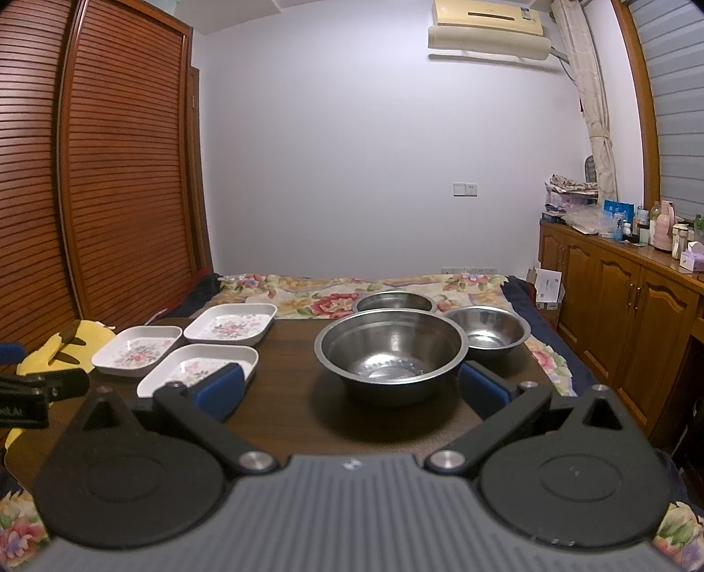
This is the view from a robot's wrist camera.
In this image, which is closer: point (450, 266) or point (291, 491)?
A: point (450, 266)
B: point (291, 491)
B

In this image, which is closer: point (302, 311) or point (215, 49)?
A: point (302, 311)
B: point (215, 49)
A

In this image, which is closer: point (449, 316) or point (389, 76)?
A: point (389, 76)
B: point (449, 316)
B

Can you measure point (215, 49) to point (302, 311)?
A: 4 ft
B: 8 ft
B

